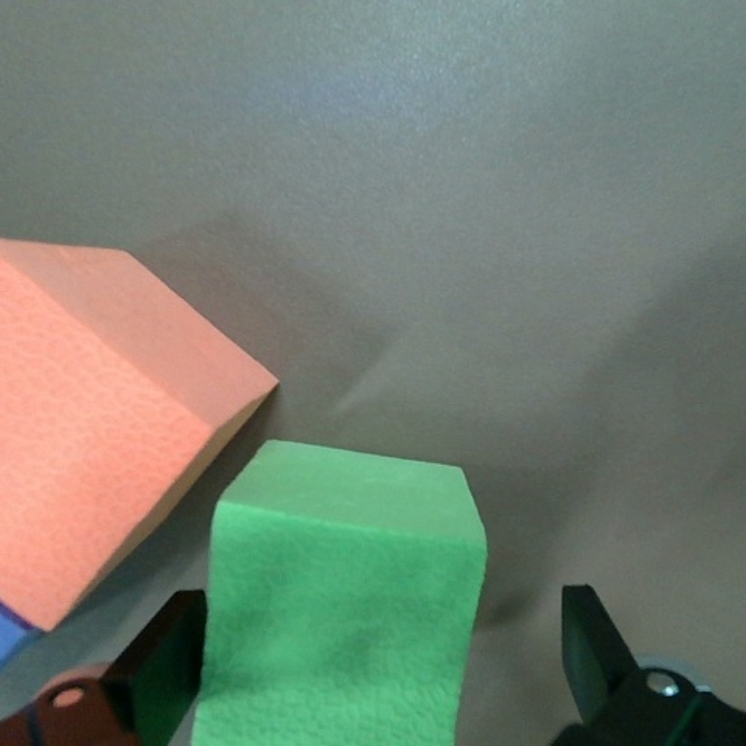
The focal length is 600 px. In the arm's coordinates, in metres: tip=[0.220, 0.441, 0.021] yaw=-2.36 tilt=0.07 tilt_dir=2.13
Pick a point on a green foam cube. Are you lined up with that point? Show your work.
Green foam cube: at (342, 606)
Going straight down, the gripper lands at: (386, 594)
Offset right in the image: about -0.006 m
Offset up in the image: about 0.016 m
Image right, in the arm's axes = (cos(yaw), sin(yaw)) = (cos(-2.36), sin(-2.36)) = (-0.710, -0.704)
Image up, in the arm's axes = (-sin(yaw), cos(yaw)) = (0.704, -0.710)
Move = offset right * image right + offset up * image up = -0.006 * (-0.710, -0.704) + 0.016 * (0.704, -0.710) = (0.016, -0.007) m
Target = tip + move = (0.220, 0.441) + (0.016, -0.007) = (0.236, 0.434) m
Distance to move = sqrt(0.016^2 + (-0.007)^2) = 0.017 m
Lined up (within 0.02 m)? 0.017 < 0.02, so yes
